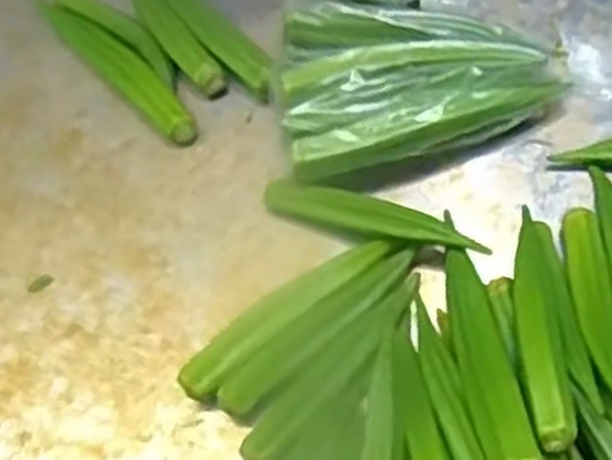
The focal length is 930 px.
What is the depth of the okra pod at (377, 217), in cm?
53.1
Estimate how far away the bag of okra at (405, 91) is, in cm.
56.8
